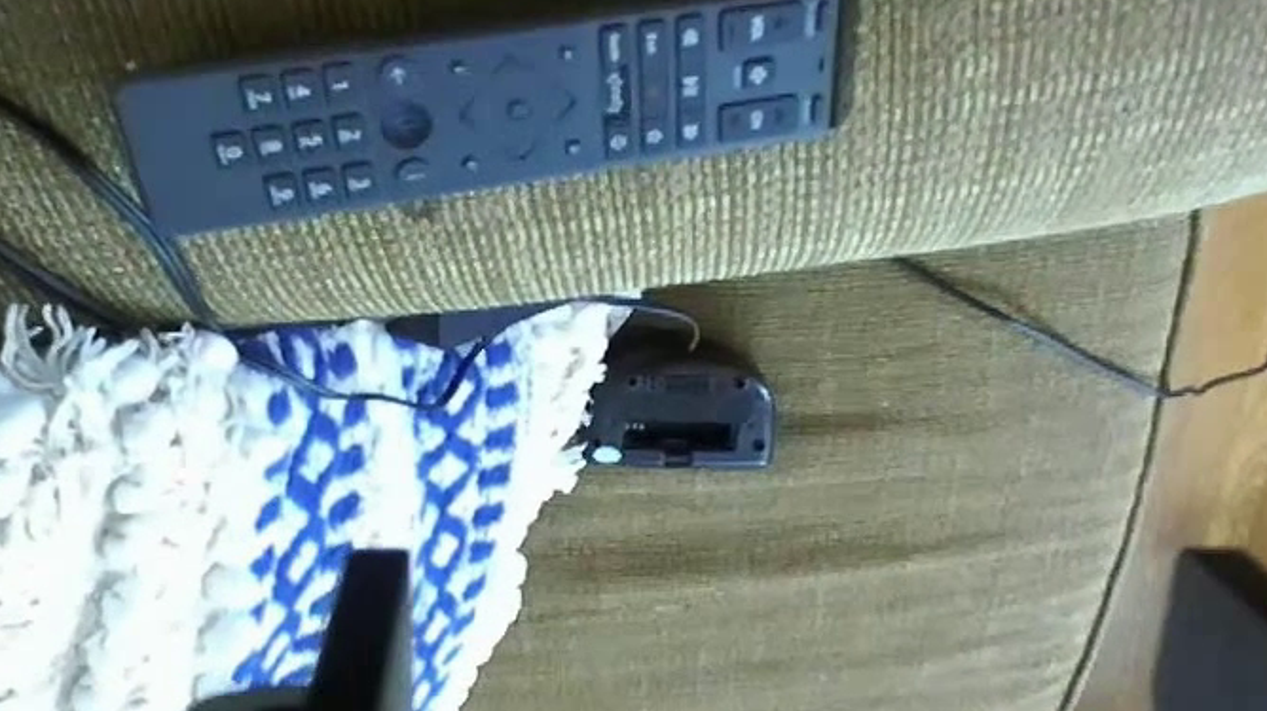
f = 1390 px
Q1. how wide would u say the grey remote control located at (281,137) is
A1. About 4.0 centimeters

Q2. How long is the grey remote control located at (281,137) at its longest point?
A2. About 17.1 centimeters

